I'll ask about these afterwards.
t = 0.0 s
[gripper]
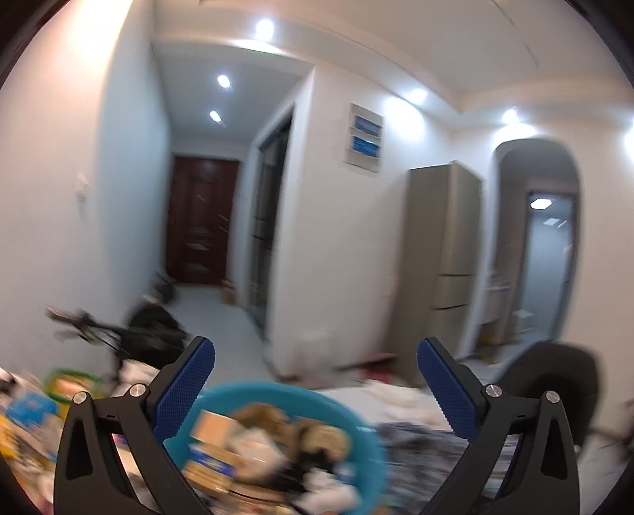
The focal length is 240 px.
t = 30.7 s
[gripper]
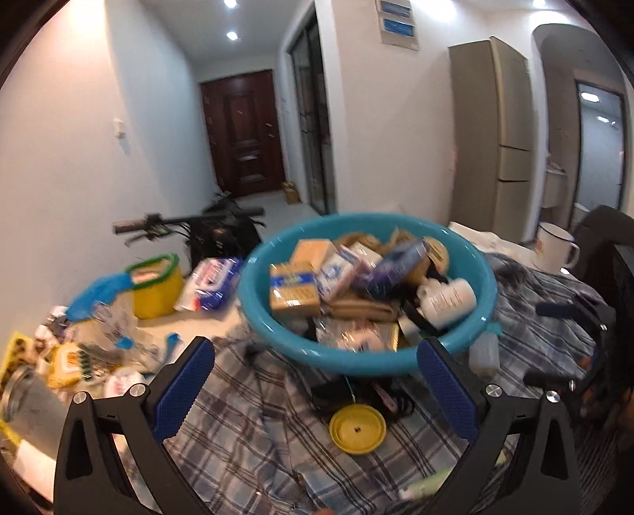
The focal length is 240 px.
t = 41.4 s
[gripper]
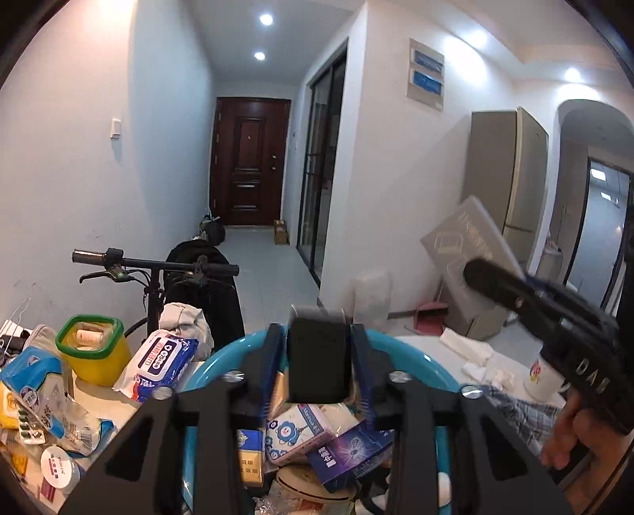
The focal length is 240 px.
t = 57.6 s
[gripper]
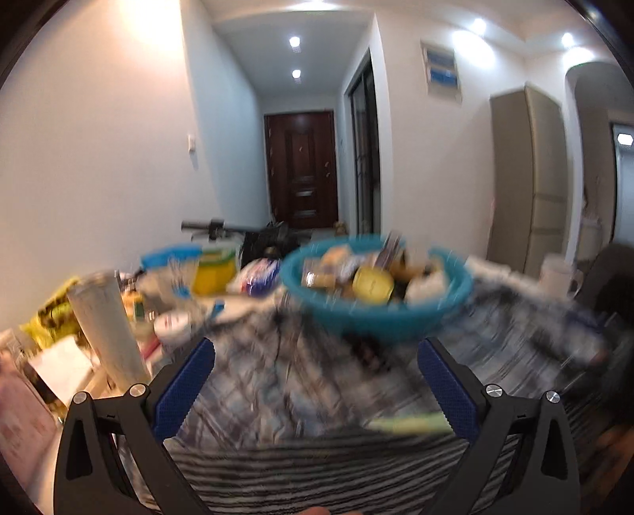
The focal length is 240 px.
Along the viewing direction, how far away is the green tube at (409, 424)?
0.20 meters.
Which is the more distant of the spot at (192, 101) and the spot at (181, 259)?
The spot at (192, 101).
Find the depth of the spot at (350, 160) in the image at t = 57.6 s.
3.13 meters.
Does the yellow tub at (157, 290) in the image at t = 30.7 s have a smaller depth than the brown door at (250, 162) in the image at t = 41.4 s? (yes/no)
Yes.
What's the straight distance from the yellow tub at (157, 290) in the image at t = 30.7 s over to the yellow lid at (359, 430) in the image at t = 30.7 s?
0.39 meters.
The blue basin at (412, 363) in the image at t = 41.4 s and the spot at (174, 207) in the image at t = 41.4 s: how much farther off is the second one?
1.52 meters.
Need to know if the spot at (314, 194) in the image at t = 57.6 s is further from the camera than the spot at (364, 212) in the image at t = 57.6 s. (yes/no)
Yes.
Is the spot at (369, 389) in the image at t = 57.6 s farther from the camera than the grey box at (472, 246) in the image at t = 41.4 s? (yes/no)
Yes.
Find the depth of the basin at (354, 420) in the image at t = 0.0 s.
0.36 meters.
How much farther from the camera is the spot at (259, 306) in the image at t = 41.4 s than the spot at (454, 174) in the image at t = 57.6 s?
0.40 meters.
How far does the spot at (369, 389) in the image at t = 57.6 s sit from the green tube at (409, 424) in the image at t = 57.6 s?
0.08 meters.
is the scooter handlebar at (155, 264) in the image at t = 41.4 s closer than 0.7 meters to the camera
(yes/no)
Yes.
